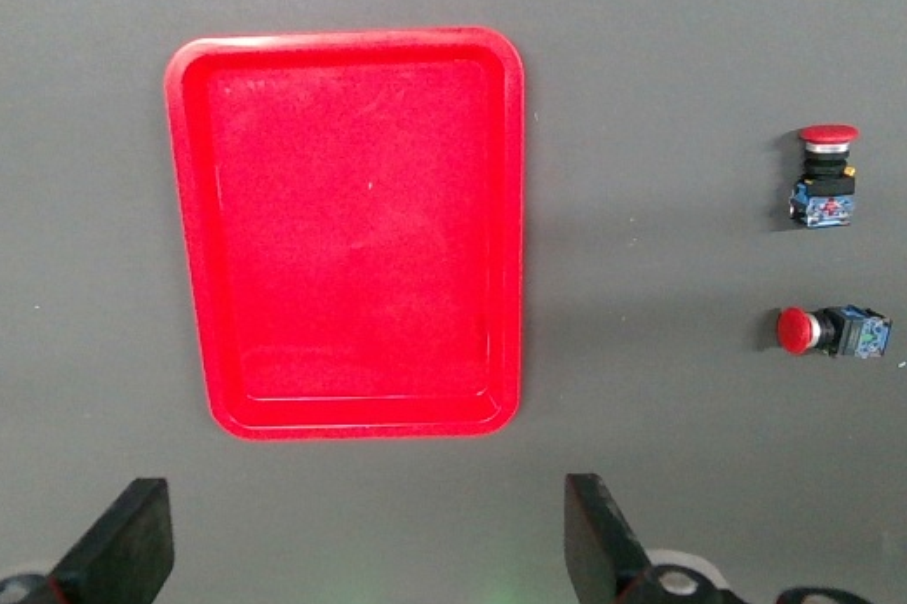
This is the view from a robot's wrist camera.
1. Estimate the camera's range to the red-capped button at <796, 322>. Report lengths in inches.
21.9
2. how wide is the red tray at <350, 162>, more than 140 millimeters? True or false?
true
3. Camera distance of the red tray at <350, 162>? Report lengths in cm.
53.8
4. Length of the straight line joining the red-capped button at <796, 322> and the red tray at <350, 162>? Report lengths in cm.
39.0
